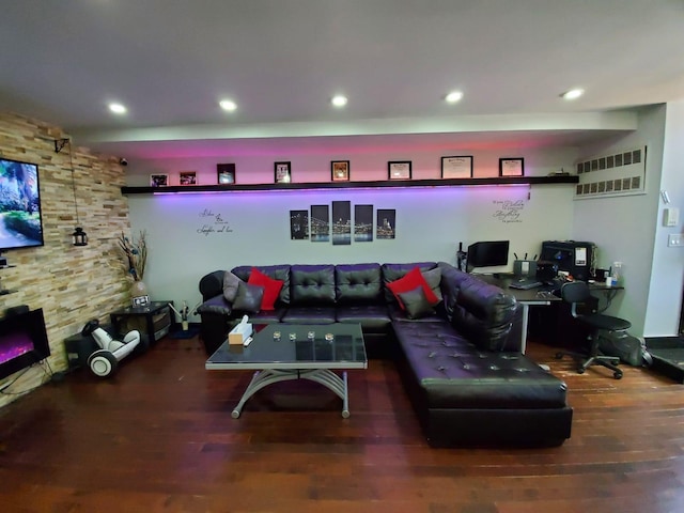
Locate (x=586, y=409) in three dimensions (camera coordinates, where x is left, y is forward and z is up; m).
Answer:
(-1.94, 2.35, -1.22)

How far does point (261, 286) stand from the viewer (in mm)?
3674

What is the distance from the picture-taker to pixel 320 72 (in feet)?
6.91

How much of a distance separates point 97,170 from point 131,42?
2628mm

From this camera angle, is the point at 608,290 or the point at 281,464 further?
the point at 608,290

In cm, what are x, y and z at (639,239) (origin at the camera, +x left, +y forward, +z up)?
(-318, 316, 18)

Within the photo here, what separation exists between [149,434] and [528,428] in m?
2.63

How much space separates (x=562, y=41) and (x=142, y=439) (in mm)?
3787

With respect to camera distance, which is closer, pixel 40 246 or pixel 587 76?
pixel 587 76

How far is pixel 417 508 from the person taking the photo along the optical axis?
5.13ft

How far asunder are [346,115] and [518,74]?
1499 mm

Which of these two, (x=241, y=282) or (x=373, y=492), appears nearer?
(x=373, y=492)

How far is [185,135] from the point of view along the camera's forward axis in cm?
318

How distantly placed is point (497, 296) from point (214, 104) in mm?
2947

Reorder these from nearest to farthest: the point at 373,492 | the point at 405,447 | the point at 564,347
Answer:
the point at 373,492
the point at 405,447
the point at 564,347

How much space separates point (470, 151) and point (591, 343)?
262 centimetres

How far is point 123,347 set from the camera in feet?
10.3

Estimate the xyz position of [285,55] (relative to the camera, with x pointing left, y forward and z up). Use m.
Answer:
(0.36, 1.88, 1.28)

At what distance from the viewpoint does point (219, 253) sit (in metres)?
4.24

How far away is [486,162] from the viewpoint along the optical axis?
3977 mm

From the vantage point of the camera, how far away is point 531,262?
3734 mm

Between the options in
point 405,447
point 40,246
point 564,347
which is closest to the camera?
point 405,447

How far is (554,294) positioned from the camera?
3125 mm
